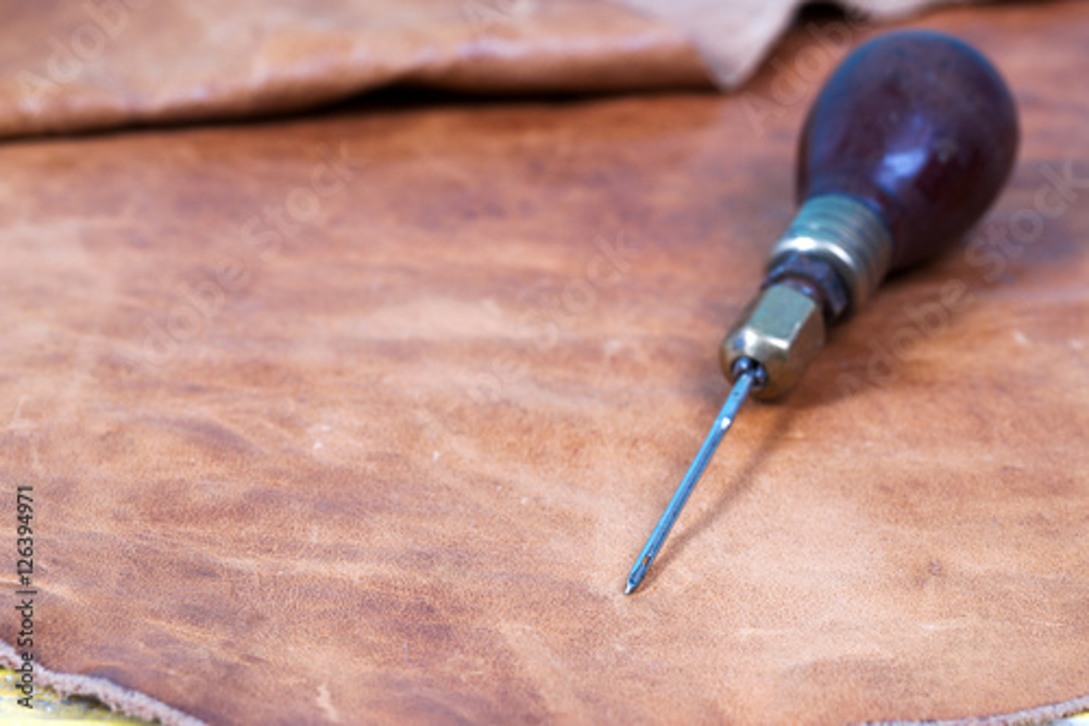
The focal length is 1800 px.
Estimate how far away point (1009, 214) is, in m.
0.319
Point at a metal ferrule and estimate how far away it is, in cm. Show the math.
Location: (841, 243)
Edge pixels: (796, 216), (887, 271)
Span in the image = √((887 − 796)² + (271 − 216)²) = 106 px
Real span ≈ 1.6 cm
Depth = focal length × real span ÷ span in the image = 1800 × 1.6 ÷ 106 = 27.2 cm
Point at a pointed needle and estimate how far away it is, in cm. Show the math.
Location: (691, 478)
Edge pixels: (626, 594), (752, 369)
Span in the image = √((752 − 626)² + (594 − 369)²) = 258 px
Real span ≈ 3.8 cm
Depth = focal length × real span ÷ span in the image = 1800 × 3.8 ÷ 258 = 26.5 cm
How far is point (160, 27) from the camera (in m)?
0.355
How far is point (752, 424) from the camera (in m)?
0.271
